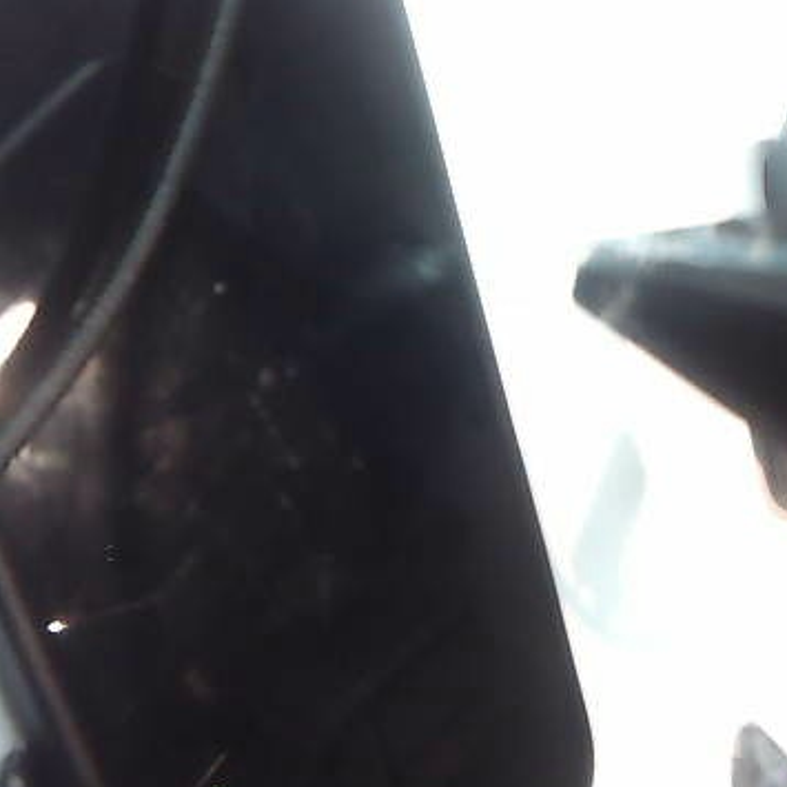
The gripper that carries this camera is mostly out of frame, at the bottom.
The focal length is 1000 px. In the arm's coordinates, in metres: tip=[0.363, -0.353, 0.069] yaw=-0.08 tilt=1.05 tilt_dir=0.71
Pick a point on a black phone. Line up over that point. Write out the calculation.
Black phone: pixel (253, 579)
Going straight down, the gripper lands at: (185, 728)
Gap right in the image ≈ 0.008 m
Gap up in the image ≈ 0.017 m
Image right, in the arm's axes = (cos(yaw), sin(yaw)) = (cos(-0.08), sin(-0.08)) = (0.997, -0.080)
Image up, in the arm's axes = (-sin(yaw), cos(yaw)) = (0.080, 0.997)
Move = gap right · image right + gap up · image up = 0.008 · (0.997, -0.080) + 0.017 · (0.080, 0.997) = (0.009, 0.016) m
Target = tip + move = (0.363, -0.353) + (0.009, 0.016) = (0.372, -0.337) m
Distance to move = √(0.009² + 0.016²) = 0.018 m
Lined up to begin with (within 0.02 m)? 0.018 < 0.02, so yes
